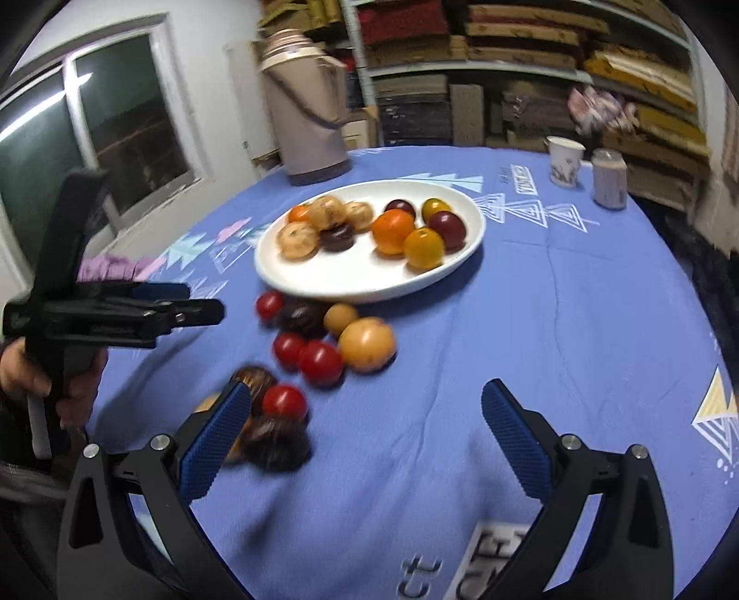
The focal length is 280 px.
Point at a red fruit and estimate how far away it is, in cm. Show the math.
Position in the image: (319, 363)
Edge pixels: (299, 356), (342, 372)
Size in the image = √((342 − 299)² + (372 − 356)²) = 46 px
True size ≈ 3.2 cm
Distance = focal length × true size ÷ size in the image = 280 × 3.2 ÷ 46 = 19.5 cm
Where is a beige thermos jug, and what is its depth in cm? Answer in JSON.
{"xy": [304, 82], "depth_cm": 43.8}
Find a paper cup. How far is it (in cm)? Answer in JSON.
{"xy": [566, 153], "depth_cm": 34.8}
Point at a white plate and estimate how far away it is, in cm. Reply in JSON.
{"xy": [358, 276], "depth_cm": 27.7}
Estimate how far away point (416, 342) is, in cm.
21.2
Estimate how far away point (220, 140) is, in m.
1.236
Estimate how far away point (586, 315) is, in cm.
19.0
